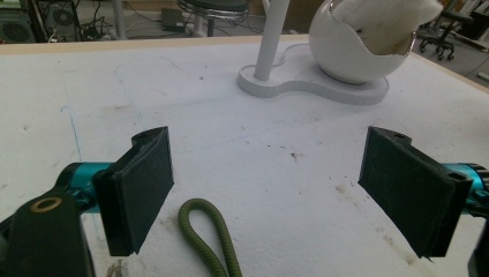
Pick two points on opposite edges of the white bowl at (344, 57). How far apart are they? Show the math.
Real size: about 12.2 cm
Opposite edges: (309, 30), (399, 65)
Size in pixels = sqrt((399 - 309)^2 + (65 - 30)^2) = 97 px
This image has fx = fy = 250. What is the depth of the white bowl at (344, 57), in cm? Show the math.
Depth = focal length * real size / size in pixels = 250 * 12.2 / 97 = 31.4 cm
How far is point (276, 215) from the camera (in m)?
0.189
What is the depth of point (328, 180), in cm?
22.7
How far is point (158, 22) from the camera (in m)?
2.170
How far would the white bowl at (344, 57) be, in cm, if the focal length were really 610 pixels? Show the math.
Depth = focal length * real size / size in pixels = 610 * 12.2 / 97 = 76.7 cm
